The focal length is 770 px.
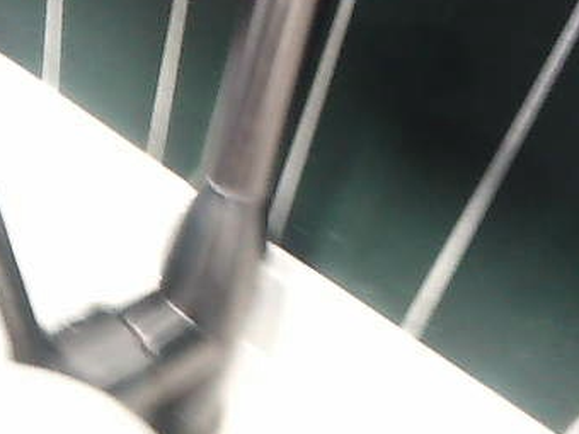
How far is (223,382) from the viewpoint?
0.319 m

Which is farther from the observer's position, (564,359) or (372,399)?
(372,399)

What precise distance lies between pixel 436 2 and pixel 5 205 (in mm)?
265

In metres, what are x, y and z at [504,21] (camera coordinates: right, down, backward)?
(0.073, -0.067, -0.269)

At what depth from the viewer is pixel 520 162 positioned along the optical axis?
287mm

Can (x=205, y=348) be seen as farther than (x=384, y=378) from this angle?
No

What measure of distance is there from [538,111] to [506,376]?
4.61 inches

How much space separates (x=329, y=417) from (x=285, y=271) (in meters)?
0.076

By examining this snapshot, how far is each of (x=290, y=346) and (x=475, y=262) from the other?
107 millimetres

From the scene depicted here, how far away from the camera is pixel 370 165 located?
0.323 meters

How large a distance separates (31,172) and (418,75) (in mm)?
240

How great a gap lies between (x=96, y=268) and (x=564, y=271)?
232 millimetres

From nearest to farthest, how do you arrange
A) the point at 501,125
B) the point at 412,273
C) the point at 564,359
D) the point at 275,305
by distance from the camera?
1. the point at 501,125
2. the point at 564,359
3. the point at 412,273
4. the point at 275,305

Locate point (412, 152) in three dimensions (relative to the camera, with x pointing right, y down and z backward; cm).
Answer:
(4.9, -2.6, -31.0)

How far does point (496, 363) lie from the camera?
0.330m

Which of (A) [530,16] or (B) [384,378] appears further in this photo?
(B) [384,378]

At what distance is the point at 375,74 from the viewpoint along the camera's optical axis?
0.302 metres

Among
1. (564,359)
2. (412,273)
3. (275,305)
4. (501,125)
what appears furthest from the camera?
(275,305)

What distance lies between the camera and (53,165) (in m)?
0.419

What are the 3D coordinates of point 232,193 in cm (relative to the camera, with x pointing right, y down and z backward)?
(-1.9, -0.8, -25.5)

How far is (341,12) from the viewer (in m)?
0.300

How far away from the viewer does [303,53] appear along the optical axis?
0.226m

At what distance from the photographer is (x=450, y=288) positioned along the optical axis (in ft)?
1.076
